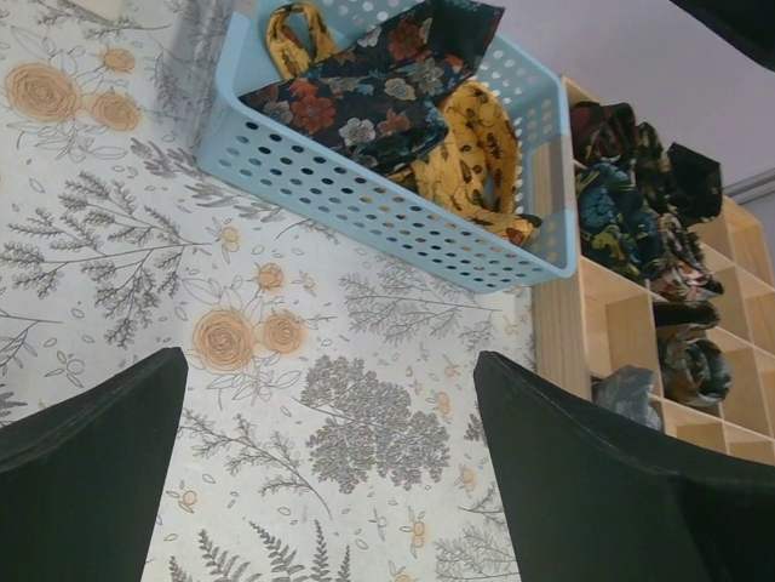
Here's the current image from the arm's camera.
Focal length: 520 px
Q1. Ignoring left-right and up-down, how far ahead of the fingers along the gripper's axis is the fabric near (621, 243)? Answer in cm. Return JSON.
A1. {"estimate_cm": 25.8}

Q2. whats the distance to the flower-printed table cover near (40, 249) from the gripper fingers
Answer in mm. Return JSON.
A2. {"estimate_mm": 214}

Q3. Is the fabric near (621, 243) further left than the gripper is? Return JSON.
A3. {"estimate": false}

